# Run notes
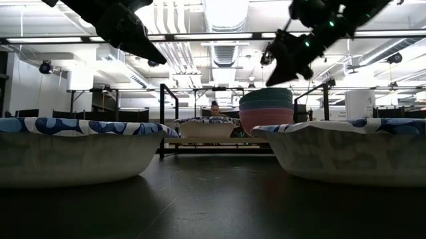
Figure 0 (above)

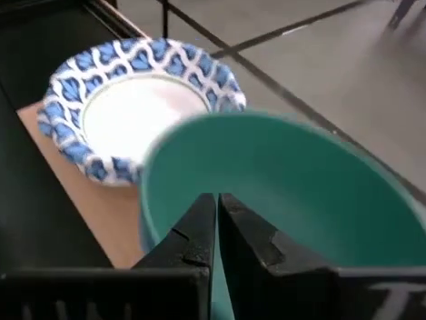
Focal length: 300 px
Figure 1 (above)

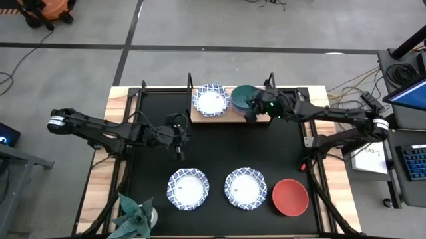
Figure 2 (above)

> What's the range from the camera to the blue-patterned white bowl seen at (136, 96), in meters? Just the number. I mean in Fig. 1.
0.333
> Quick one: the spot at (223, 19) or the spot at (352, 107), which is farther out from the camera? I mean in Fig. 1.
spot at (223, 19)
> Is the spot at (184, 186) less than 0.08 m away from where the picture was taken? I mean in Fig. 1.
No.
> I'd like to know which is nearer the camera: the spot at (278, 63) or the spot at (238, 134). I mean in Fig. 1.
spot at (238, 134)
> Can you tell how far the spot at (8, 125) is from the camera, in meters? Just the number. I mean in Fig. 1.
0.352
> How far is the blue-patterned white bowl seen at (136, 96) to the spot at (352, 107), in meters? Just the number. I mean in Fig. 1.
1.760
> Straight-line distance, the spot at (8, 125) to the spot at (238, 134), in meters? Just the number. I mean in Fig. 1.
0.313
